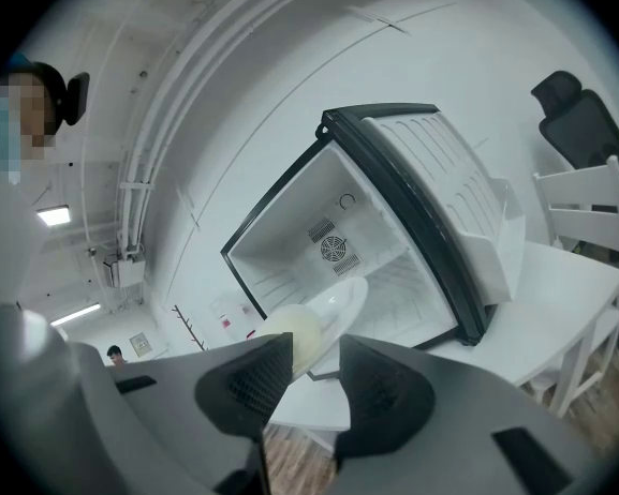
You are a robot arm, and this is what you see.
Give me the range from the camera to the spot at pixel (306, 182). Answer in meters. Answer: That's 0.334 meters.
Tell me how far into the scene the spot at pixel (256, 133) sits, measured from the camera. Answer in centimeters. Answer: That's 110.3 centimeters.
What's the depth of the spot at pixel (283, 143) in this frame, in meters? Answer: Looks like 1.039 meters.
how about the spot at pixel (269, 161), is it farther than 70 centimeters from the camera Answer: Yes
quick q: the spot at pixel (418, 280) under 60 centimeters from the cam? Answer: Yes
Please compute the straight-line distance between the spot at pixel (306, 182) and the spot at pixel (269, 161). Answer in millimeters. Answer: About 959 millimeters, straight-line.
